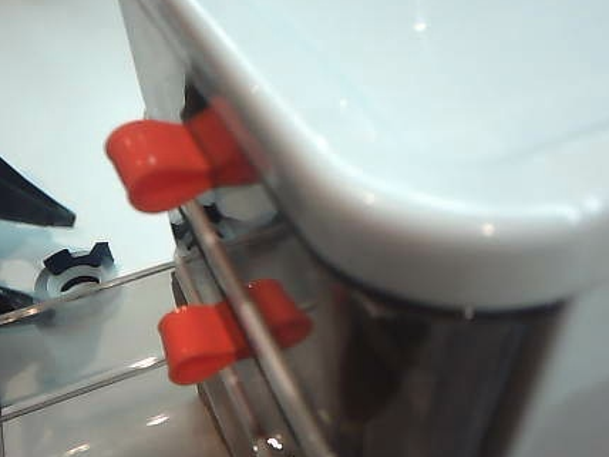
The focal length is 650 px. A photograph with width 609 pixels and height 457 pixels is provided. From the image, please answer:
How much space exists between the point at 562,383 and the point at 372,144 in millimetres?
34

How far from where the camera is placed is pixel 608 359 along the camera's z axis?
72mm

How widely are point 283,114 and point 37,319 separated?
1.120ft

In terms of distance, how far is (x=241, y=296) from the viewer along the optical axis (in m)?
0.118

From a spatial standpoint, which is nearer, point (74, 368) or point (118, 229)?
point (74, 368)

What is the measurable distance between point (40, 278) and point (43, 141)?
16.7cm

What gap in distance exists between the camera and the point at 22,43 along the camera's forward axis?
640mm

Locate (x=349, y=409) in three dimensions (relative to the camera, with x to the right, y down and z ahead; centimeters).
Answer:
(0.6, 2.4, 8.6)

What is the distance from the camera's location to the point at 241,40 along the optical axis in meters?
0.081

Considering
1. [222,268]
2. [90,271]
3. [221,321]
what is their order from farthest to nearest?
[90,271]
[221,321]
[222,268]

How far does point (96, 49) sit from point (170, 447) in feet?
1.453

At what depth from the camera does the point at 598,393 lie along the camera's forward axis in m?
0.078

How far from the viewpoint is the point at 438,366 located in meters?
0.068

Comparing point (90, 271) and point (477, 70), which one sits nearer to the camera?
point (477, 70)

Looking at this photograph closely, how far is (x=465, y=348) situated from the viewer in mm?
65

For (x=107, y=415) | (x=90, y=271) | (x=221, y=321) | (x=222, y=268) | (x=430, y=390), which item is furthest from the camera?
(x=90, y=271)

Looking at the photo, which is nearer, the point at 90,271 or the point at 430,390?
the point at 430,390

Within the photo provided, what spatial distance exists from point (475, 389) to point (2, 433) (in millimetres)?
312

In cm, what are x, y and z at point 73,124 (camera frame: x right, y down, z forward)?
(-19.1, -8.6, 52.7)

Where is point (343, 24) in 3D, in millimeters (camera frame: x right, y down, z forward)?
(5, -26, 85)

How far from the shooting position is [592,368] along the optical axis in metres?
0.072

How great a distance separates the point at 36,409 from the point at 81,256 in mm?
101

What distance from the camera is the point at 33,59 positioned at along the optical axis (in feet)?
2.013
